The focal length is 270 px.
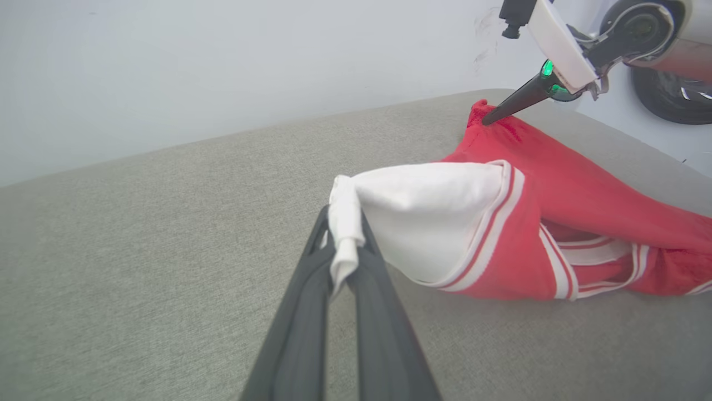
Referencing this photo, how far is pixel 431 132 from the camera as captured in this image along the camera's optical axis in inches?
16.23

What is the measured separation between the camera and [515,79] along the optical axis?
0.892 meters

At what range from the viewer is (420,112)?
480 mm

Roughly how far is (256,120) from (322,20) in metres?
0.243

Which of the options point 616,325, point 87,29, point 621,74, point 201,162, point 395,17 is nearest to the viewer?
point 616,325

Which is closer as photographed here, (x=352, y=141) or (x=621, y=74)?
(x=352, y=141)

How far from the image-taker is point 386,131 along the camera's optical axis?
1.374ft

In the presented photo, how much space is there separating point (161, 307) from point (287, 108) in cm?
49.0

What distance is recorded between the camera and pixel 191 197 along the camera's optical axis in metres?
0.291

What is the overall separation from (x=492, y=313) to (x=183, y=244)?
26.9 cm

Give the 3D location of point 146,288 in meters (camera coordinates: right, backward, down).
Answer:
(-0.167, -0.211, 0.079)

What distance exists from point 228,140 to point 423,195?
14.76 inches

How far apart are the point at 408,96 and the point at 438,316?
0.641m

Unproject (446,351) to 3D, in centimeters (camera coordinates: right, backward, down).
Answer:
(6.4, -19.1, 11.5)

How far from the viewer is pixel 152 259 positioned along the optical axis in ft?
0.756

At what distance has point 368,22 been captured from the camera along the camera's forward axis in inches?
22.85

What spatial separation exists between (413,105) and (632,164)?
34.8 centimetres

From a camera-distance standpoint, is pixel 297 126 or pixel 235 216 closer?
pixel 235 216

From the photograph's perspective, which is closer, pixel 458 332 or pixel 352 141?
pixel 458 332

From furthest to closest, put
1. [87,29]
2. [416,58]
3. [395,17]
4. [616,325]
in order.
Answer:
1. [416,58]
2. [395,17]
3. [87,29]
4. [616,325]

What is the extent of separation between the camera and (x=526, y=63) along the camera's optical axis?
0.871 metres

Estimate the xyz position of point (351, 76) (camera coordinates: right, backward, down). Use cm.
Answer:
(-1.0, -63.4, -26.4)

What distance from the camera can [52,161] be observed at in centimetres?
46.6
